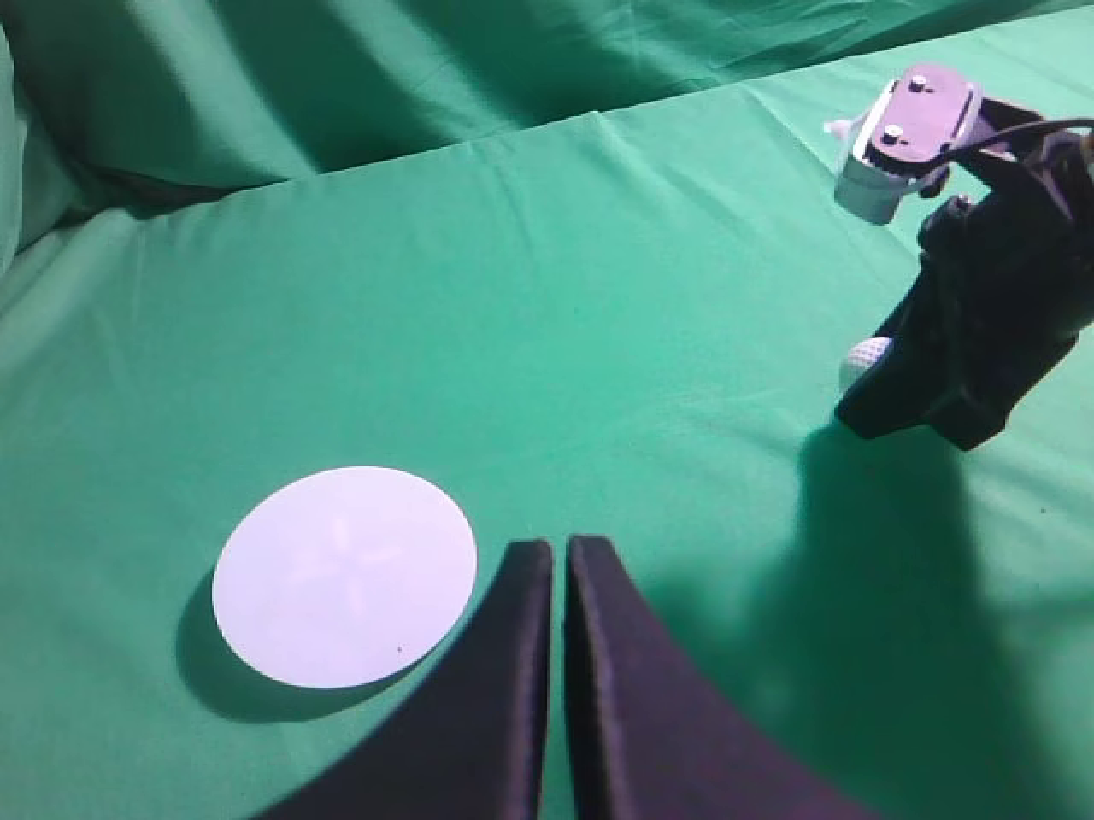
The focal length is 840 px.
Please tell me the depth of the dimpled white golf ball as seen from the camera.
40.0 centimetres

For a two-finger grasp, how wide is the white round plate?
11.7 centimetres

